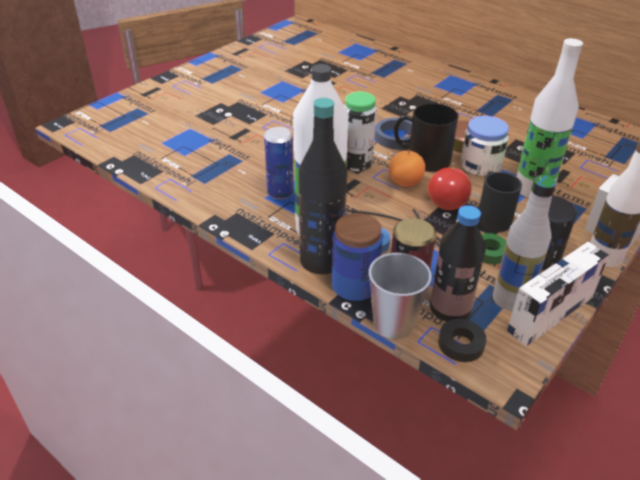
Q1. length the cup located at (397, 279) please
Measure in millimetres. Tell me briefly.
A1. 128 mm, roughly.

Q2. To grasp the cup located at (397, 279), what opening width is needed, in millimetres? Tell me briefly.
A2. 76 mm, roughly.

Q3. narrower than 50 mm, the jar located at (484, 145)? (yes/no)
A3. No

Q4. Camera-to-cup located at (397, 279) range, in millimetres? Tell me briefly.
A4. I'd estimate 981 mm.

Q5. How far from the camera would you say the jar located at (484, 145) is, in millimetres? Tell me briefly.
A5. Somewhere near 1250 mm.

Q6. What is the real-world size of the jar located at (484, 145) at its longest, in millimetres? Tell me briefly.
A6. Looks like 119 mm.

